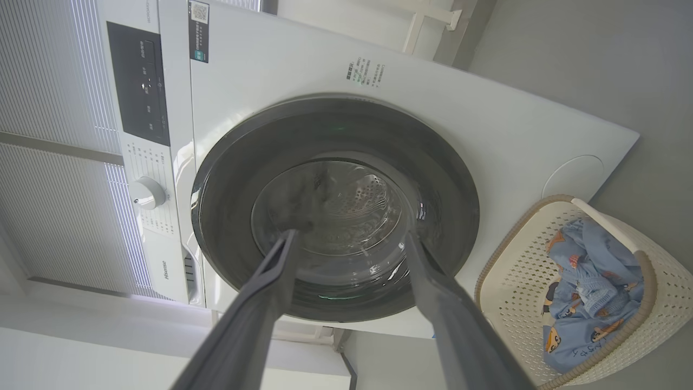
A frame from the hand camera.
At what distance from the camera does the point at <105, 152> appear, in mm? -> Estimated at 1171mm.
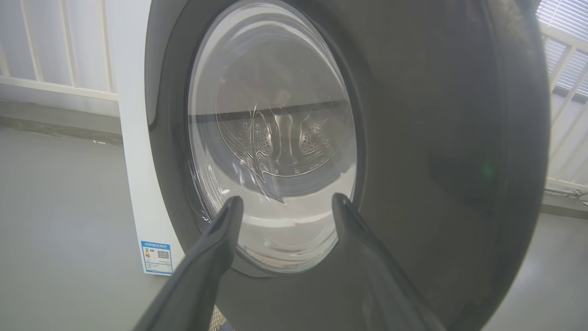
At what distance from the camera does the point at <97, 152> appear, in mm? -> Estimated at 1041mm.
